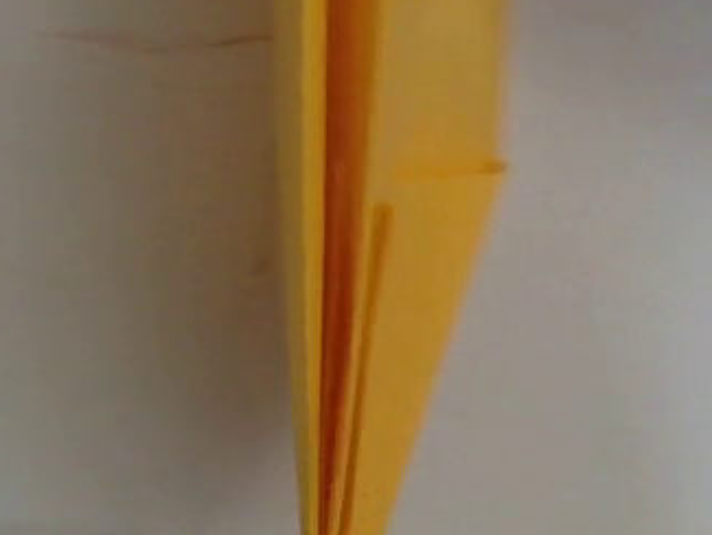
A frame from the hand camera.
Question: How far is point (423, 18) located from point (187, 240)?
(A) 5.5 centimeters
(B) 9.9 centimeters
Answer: A

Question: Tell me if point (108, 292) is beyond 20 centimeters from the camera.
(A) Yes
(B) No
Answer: B

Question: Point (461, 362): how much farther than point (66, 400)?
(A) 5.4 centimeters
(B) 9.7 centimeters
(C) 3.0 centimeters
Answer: C

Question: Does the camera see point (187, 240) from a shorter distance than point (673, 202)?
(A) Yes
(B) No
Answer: A

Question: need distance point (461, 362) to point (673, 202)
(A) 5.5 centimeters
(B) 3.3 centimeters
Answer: A

